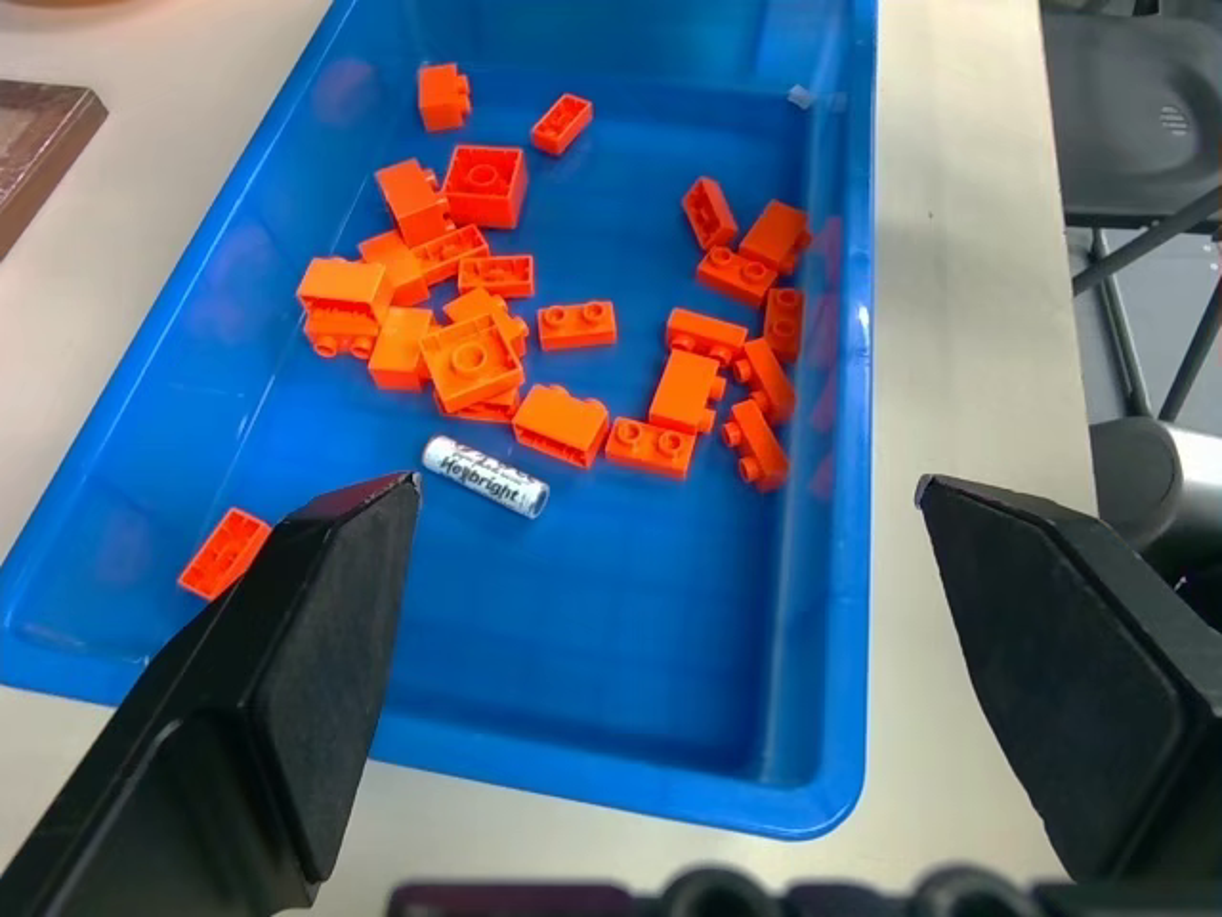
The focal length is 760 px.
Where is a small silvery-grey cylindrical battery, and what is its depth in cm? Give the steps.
Pixel: (506, 486)
Edges: (427, 447), (545, 504)
Apparent span = √((545 − 427)² + (504 − 447)²) = 131 px
Real span ≈ 4.6 cm
Distance from the camera = focal length × real span / apparent span = 760 × 4.6 / 131 = 26.7 cm
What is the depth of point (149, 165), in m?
0.348
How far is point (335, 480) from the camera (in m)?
0.268
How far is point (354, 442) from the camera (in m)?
0.275
